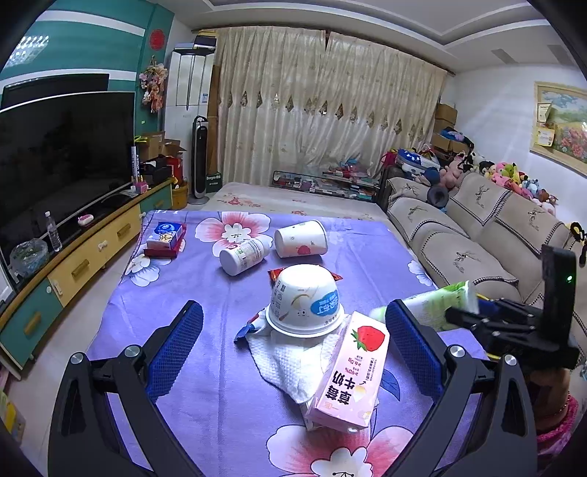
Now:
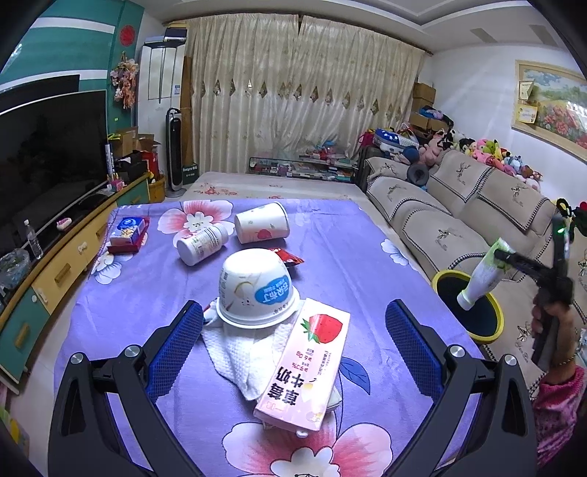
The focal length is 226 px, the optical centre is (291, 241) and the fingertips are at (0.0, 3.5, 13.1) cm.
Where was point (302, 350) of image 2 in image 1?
[353, 356]
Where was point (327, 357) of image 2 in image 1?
[373, 363]
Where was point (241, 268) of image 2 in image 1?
[299, 281]
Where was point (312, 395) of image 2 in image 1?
[362, 396]
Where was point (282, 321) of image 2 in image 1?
[330, 332]
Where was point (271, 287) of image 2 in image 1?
[325, 300]
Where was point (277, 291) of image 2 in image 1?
[329, 304]
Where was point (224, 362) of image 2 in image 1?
[271, 368]
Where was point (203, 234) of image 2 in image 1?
[247, 246]
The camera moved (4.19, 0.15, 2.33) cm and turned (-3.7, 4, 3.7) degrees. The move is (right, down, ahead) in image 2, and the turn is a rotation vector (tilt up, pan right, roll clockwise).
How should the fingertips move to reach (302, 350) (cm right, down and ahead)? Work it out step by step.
In image 1: (353, 356)
Lens distortion: too large to triangulate
Depth by eye ≈ 17.3 cm
Right of the camera ≈ 1.0 cm
Down from the camera ≈ 9.0 cm
From the fingertips = (right, down, depth) - fingertips = (1.0, 9.0, 17.3) - (0.0, 3.5, 13.1) = (1.0, 5.5, 4.2) cm
Between the fingers? no
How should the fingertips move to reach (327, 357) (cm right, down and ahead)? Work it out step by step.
In image 1: (373, 363)
Lens distortion: too large to triangulate
Depth by eye ≈ 17.1 cm
Right of the camera ≈ 3.1 cm
Down from the camera ≈ 9.8 cm
From the fingertips = (right, down, depth) - fingertips = (3.1, 9.8, 17.1) - (0.0, 3.5, 13.1) = (3.1, 6.3, 4.0) cm
Between the fingers? no
